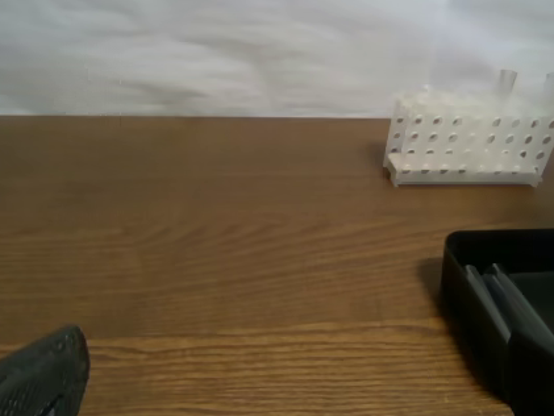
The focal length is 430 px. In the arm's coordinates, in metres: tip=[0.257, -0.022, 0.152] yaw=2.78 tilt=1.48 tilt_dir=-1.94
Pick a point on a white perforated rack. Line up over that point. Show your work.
White perforated rack: at (473, 140)
Where the gripper would land: below the image
Offset right in the image ≈ 0.191 m
Offset up in the image ≈ 0.366 m
Image right, in the arm's axes = (cos(yaw), sin(yaw)) = (cos(2.78), sin(2.78)) = (-0.935, 0.354)
Image up, in the arm's axes = (-sin(yaw), cos(yaw)) = (-0.354, -0.935)
Move = offset right × image right + offset up × image up = 0.191 × (-0.935, 0.354) + 0.366 × (-0.354, -0.935) = (-0.308, -0.275) m
New position = tip + move = (0.257, -0.022) + (-0.308, -0.275) = (-0.051, -0.297) m
Length of the move = √((-0.308)² + (-0.275)²) = 0.413 m
Lined up before moving (within 0.02 m)? 0.413 ≥ 0.02, so no
